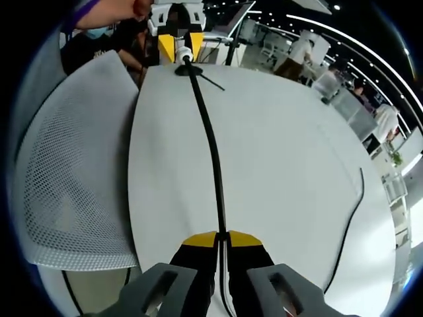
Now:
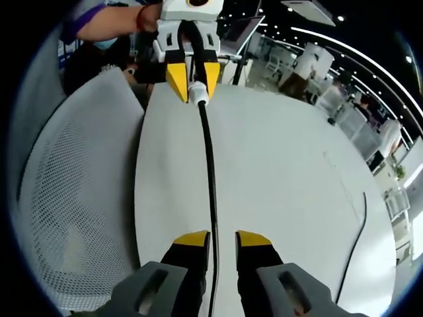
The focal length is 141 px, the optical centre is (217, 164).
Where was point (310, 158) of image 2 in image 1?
[305, 131]
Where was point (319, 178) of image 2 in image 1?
[315, 150]
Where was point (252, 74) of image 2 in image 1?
[246, 59]
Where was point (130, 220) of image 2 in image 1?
[125, 190]
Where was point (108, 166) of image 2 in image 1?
[104, 138]
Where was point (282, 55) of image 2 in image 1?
[277, 42]
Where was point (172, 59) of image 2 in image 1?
[166, 31]
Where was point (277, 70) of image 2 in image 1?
[271, 56]
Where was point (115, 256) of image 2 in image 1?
[107, 226]
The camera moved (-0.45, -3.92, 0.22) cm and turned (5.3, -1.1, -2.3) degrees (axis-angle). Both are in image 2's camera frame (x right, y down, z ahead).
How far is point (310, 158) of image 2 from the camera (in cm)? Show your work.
Match in image 1: (305, 131)
Lens distortion: too large to triangulate
Depth by eye ≈ 36.8 cm
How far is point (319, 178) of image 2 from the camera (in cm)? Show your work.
Match in image 1: (315, 150)
Lens distortion: too large to triangulate
Depth by eye ≈ 32.2 cm
